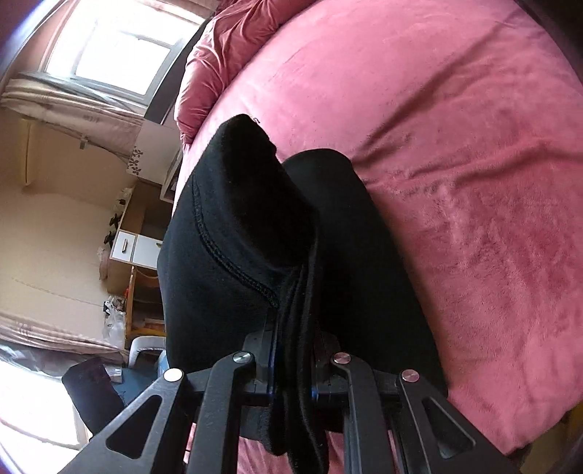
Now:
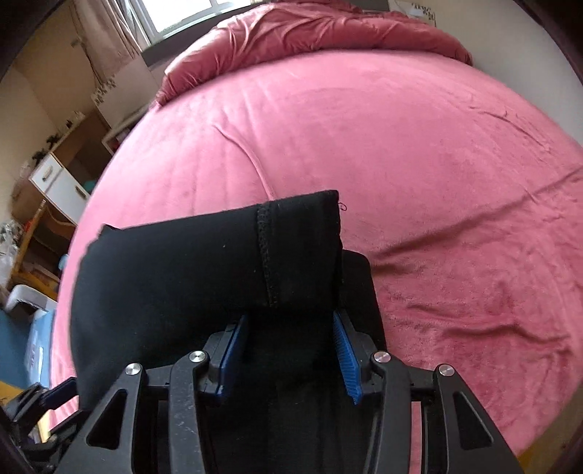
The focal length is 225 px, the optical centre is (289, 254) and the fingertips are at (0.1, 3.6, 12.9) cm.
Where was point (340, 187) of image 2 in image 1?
[321, 118]
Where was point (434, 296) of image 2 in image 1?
[432, 153]
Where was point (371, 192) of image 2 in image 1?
[344, 105]
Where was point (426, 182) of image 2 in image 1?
[387, 69]
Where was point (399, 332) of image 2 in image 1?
[410, 203]
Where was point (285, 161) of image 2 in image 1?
[281, 126]
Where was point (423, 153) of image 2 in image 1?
[379, 51]
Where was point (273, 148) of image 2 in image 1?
[271, 123]
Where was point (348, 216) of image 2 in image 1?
[331, 133]
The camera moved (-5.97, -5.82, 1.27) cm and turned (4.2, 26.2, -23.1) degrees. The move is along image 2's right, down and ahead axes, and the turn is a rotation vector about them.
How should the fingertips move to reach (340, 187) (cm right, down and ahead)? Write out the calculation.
Match in image 1: (321, 118)
Lens distortion: too large to triangulate
Depth ≈ 20.7 cm
Right of the camera ≈ 4.9 cm
Down from the camera ≈ -6.4 cm
From the fingertips = (right, down, depth) - fingertips = (4.9, -6.4, 20.7) - (0.1, 3.6, 12.9) = (4.8, -10.0, 7.8) cm
Between the fingers? no
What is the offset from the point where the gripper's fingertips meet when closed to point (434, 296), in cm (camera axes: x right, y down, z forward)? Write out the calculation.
Match in image 1: (432, 153)
Lens distortion: large, but it mostly cancels out here
With the camera's turn undone = (432, 153) rotated by (-4.2, -26.2, 23.1) degrees = (333, 221)
Disparity in x = 333 - 434 = -101 px
Pixels from centre = 333 - 289 = 44 px
Depth = (focal length · move right - pixels from centre · move ahead) / disparity = (225 · (-5.97) - 44 · 1.27) / (-101) = (-1343.25 - 55.88) / (-101) = -1399.13 / (-101) = 13.9 cm
Right of the camera ≈ 10.7 cm
Down from the camera ≈ 3.1 cm
From the fingertips = (right, down, depth) - fingertips = (10.7, 3.1, 13.9) - (0.1, 3.6, 12.9) = (10.6, -0.5, 1.0) cm
Between the fingers? no
